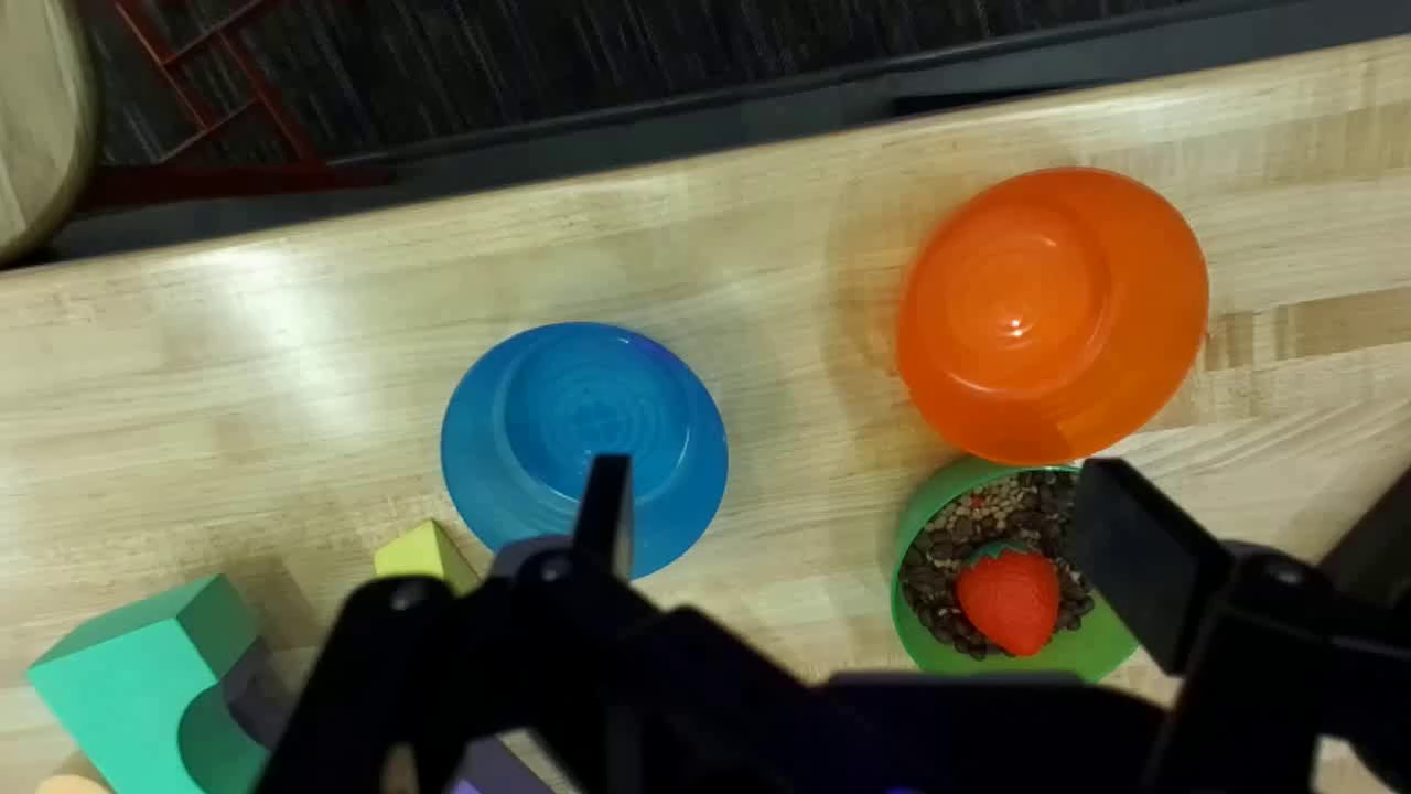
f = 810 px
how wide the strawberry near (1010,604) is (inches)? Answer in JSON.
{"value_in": 1.7}
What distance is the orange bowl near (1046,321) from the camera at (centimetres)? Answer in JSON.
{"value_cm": 36.1}
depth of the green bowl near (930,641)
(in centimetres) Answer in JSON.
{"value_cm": 38.4}
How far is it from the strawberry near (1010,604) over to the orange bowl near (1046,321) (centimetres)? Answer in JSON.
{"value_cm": 12.6}
